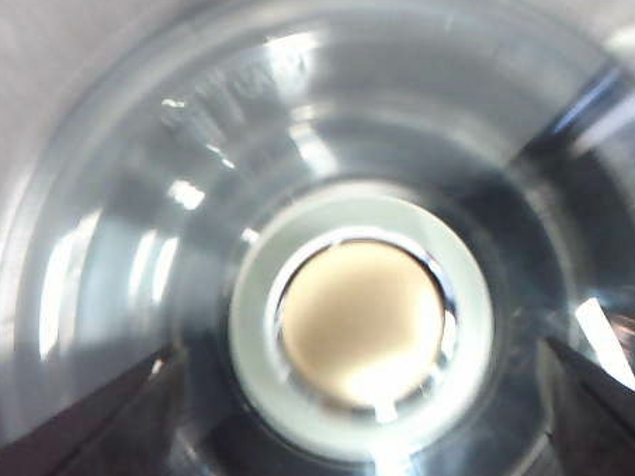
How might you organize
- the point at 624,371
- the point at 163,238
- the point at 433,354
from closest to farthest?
1. the point at 433,354
2. the point at 624,371
3. the point at 163,238

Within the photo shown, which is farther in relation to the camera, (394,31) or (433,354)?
(394,31)

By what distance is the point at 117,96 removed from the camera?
0.714 feet

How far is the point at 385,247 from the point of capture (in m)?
0.152

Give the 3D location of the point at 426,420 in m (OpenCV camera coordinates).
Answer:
(0.029, 0.049, 0.173)

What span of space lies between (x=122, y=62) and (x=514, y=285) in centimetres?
20.0

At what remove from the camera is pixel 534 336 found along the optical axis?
298 mm

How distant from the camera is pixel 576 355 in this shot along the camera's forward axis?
115mm

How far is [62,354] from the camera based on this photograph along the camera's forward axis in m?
0.229

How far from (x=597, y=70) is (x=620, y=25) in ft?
0.570

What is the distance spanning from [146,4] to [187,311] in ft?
0.613

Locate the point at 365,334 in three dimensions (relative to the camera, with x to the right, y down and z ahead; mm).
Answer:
(11, 23, 151)

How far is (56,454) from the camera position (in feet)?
0.292

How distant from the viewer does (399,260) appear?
0.152 metres

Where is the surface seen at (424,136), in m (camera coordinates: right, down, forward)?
(0.050, -0.047, 0.294)

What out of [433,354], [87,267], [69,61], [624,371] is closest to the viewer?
[433,354]

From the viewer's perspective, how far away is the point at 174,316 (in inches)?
11.82

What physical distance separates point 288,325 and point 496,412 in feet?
0.591

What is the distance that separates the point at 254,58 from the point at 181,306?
0.413ft

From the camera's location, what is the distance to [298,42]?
231 millimetres

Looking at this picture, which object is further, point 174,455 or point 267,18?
point 174,455

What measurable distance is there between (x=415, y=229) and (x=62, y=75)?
285mm

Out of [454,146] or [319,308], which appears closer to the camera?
[319,308]
